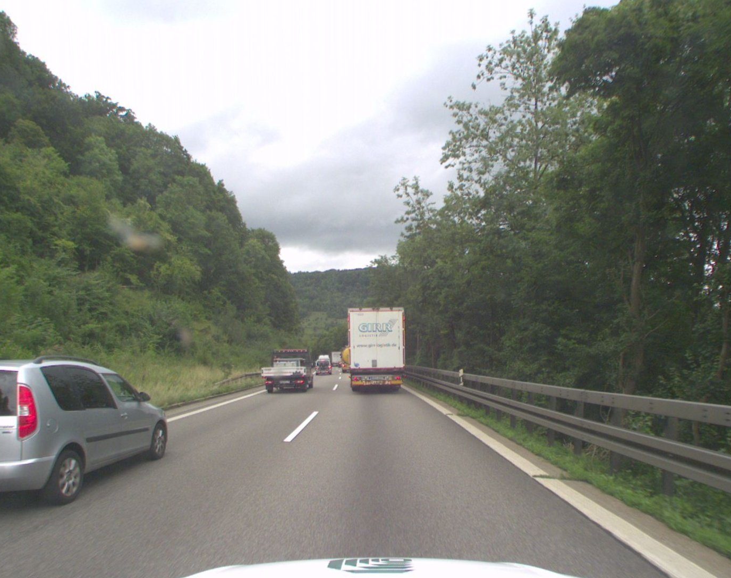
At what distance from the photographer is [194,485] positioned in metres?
6.13

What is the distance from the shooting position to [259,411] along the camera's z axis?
615 inches

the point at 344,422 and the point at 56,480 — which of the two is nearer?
the point at 56,480

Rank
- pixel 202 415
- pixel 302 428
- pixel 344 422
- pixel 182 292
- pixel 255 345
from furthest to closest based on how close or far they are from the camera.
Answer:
pixel 182 292, pixel 255 345, pixel 202 415, pixel 344 422, pixel 302 428

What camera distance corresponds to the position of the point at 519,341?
23.9 meters

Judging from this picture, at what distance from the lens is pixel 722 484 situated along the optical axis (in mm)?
4323

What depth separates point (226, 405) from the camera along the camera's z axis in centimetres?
1783

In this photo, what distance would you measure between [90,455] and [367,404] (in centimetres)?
1232

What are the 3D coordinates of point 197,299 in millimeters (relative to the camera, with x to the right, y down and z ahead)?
(-24943, 1696, 76850)

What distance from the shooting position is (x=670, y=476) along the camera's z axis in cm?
588

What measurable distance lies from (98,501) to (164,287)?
244ft

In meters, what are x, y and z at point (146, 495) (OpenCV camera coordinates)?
(-2.54, 2.35, 5.68)

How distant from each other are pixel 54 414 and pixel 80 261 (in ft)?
213

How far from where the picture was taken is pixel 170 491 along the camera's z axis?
19.3ft

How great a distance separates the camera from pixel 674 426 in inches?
233

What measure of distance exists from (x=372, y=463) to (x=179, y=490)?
2.73 meters

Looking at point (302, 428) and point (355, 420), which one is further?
point (355, 420)

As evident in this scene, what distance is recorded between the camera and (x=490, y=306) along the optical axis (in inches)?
1406

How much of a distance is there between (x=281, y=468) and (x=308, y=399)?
13.1 m

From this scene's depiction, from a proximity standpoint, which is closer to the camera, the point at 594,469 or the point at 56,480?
the point at 56,480

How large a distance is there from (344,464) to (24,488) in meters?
4.01

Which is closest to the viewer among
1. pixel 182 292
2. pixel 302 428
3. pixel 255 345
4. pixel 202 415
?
pixel 302 428

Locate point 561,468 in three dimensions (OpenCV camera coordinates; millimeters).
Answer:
(2790, 2518, 7061)
